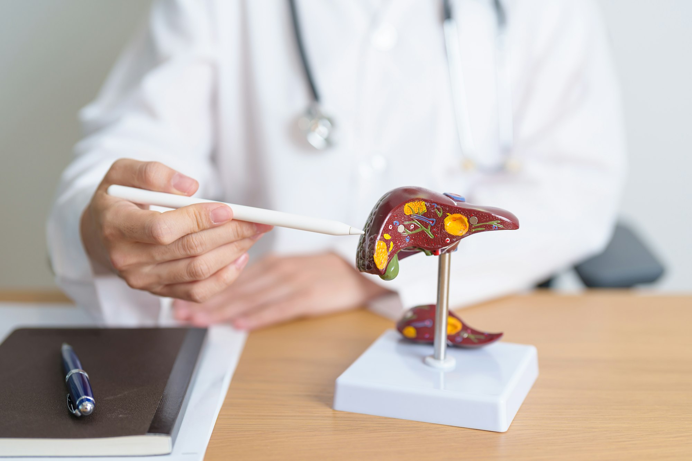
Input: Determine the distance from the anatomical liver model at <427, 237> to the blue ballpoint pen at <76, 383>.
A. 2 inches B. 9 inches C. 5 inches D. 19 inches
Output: B
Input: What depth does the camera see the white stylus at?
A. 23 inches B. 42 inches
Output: A
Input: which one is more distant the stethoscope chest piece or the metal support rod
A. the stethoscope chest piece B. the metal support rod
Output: A
